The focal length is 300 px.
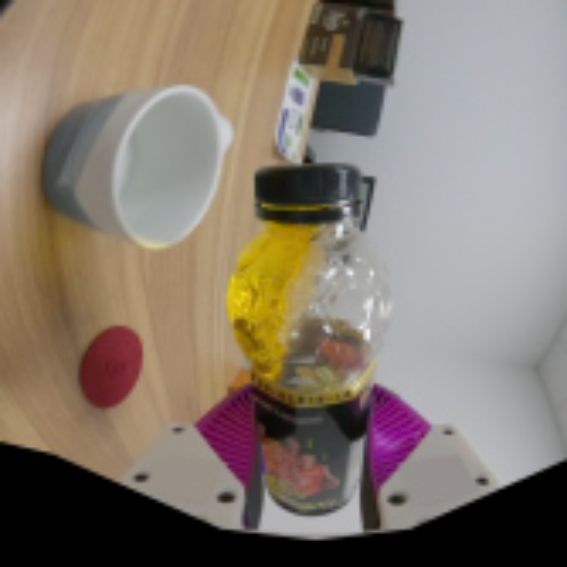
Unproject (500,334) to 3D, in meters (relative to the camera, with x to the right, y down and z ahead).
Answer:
(1.530, 0.389, 1.677)

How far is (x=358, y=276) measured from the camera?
9.1 cm

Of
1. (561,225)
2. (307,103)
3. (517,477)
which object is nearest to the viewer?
(307,103)

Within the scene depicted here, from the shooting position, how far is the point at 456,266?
63.24 inches

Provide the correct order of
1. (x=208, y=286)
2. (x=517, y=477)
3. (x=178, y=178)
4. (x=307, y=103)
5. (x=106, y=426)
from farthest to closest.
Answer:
(x=517, y=477)
(x=307, y=103)
(x=208, y=286)
(x=106, y=426)
(x=178, y=178)

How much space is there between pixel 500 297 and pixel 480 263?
311 millimetres

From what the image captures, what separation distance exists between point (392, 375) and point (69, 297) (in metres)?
1.752

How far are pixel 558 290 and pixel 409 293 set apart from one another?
1178 mm

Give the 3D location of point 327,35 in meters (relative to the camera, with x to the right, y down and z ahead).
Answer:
(0.061, -0.428, 0.373)

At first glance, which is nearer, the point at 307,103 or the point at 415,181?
the point at 307,103

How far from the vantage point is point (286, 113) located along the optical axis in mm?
454

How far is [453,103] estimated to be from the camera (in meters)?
1.220

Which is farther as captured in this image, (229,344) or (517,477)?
(517,477)

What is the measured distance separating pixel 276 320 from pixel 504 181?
1.850 metres

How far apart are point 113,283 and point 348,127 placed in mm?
1375

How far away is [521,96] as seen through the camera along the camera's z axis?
101.7 cm

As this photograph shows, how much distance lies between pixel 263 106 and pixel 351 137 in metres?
1.328

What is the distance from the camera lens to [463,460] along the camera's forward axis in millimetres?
69

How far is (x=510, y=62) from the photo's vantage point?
93.7cm

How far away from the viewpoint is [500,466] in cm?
97.7

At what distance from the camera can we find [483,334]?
1.720 m

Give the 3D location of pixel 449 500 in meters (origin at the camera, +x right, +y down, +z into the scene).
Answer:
(0.042, 0.060, 0.053)

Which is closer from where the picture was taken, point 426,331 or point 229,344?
point 229,344
